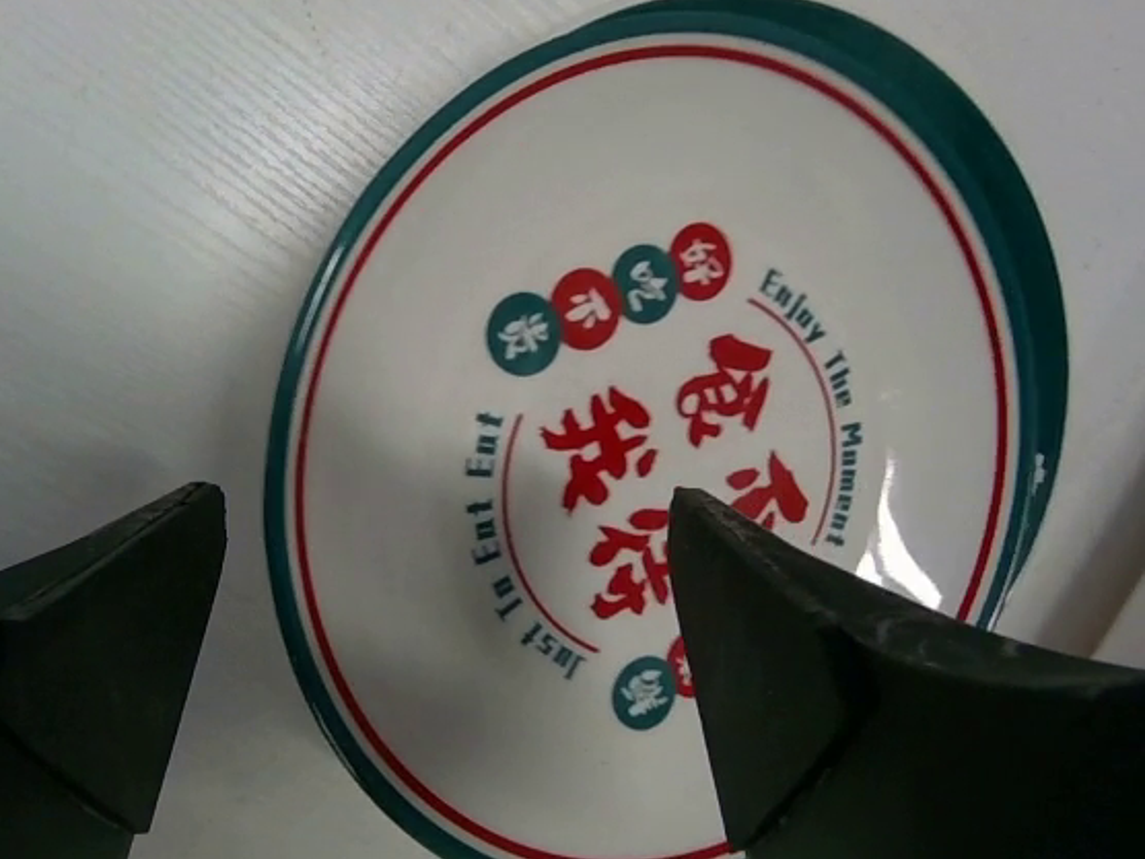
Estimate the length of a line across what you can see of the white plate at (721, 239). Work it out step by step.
Real size ≈ 22.2 cm
Edge pixels: (342, 755), (964, 102)
Size in the image = √((964 − 342)² + (755 − 102)²) = 902 px
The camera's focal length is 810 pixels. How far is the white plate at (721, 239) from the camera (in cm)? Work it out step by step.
Distance from the camera = focal length × real size / size in the image = 810 × 22.2 / 902 = 19.9 cm
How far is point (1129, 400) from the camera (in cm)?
26.1
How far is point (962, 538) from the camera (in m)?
0.220
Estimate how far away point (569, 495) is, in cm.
19.5
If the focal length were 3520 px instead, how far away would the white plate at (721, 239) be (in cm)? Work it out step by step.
Distance from the camera = focal length × real size / size in the image = 3520 × 22.2 / 902 = 86.6 cm
